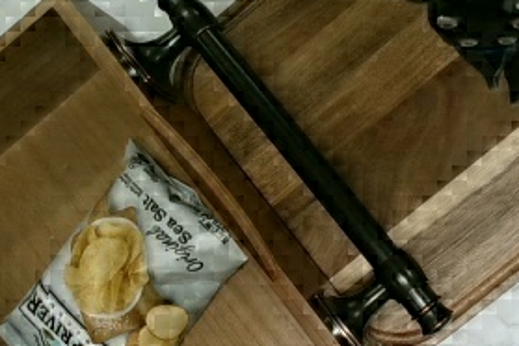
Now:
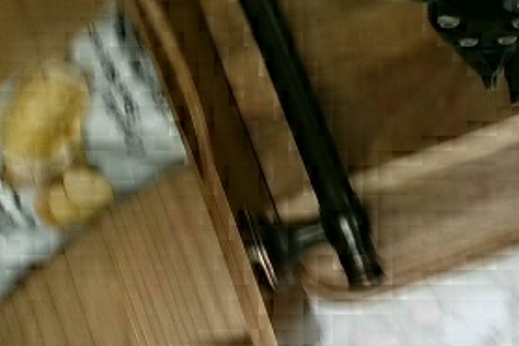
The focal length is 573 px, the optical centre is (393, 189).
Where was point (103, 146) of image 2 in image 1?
[169, 279]
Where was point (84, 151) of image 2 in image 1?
[155, 289]
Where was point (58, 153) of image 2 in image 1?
[133, 298]
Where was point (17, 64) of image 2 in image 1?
[65, 231]
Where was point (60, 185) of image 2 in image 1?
[143, 325]
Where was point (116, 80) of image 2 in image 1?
[164, 219]
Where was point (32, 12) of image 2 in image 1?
[64, 182]
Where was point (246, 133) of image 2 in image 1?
[284, 225]
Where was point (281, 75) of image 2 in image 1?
[304, 168]
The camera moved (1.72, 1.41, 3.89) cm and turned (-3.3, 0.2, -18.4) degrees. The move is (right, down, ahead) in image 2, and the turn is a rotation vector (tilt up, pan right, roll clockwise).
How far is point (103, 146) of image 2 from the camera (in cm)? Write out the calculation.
In image 1: (169, 279)
Lens distortion: small
Corrected for the turn = (169, 279) rotated by (3.3, -0.2, 18.4) degrees = (156, 171)
Disparity in x = 156 − 103 = 53 px
Pixels from centre = 156 − 393 = -237 px
Depth = (focal length × move right − pixels from centre × move ahead) / disparity = (573 × 1.72 − (-237) × 3.89) / 53 = (985.56 − (-921.93)) / 53 = 1907.49 / 53 = 36.0 cm
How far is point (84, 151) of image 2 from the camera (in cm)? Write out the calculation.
In image 1: (155, 289)
Lens distortion: small
Corrected for the turn = (155, 289) rotated by (3.3, -0.2, 18.4) degrees = (140, 176)
Disparity in x = 140 − 84 = 56 px
Pixels from centre = 140 − 393 = -253 px
Depth = (focal length × move right − pixels from centre × move ahead) / disparity = (573 × 1.72 − (-253) × 3.89) / 56 = (985.56 − (-984.17)) / 56 = 1969.73 / 56 = 35.2 cm
